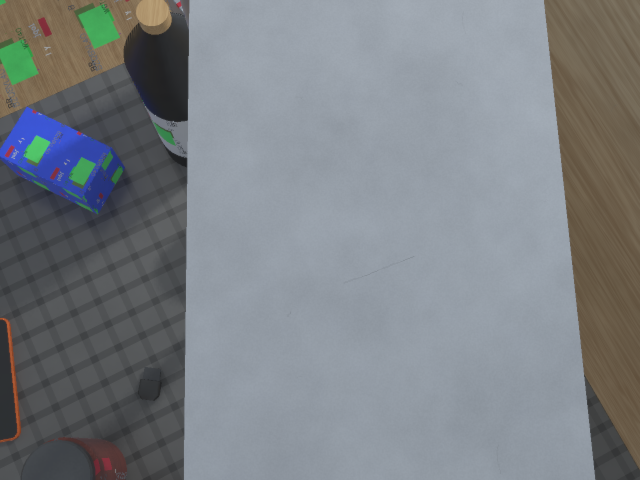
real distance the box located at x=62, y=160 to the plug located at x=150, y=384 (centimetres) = 28.4
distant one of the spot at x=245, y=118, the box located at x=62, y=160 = box located at x=62, y=160
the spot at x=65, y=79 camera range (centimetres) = 201.2
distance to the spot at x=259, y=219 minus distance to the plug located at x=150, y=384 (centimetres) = -60.2
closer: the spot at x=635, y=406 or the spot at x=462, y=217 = spot at x=462, y=217
